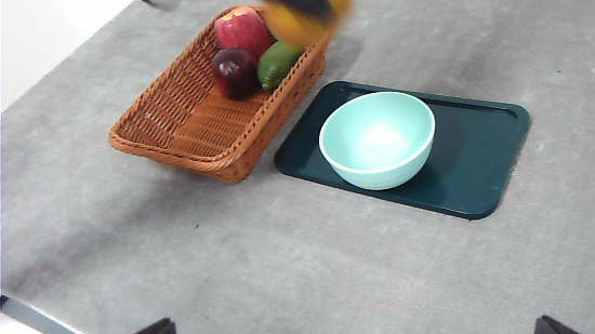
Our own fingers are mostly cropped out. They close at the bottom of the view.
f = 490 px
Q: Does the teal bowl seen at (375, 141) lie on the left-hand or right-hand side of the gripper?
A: Going by the photo, right.
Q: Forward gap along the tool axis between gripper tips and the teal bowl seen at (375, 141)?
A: Looks like 17.5 in.
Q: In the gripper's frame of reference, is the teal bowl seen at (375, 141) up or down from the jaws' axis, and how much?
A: Go 1.9 in down.
